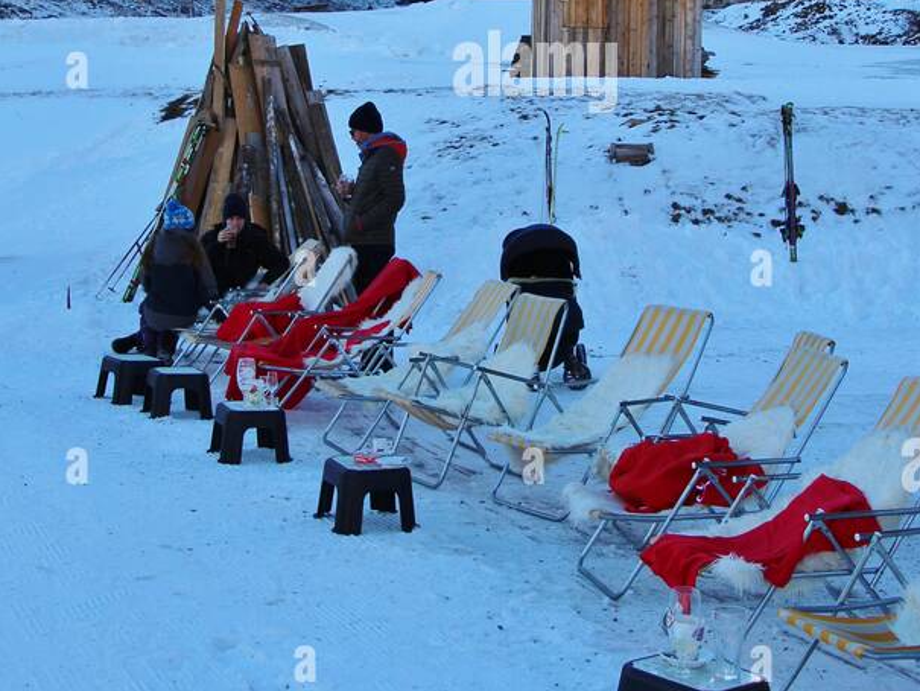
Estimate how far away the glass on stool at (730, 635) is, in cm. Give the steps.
Edge pixels: (727, 600), (729, 676)
True size parallel to the image plane: about 28.2 cm
Size in pixels = sqrt((729 - 727)^2 + (676 - 600)^2) = 76 px
Focal length: about 1530 px
Depth = focal length * true size / size in pixels = 1530 * 28.2 / 76 = 567.7 cm
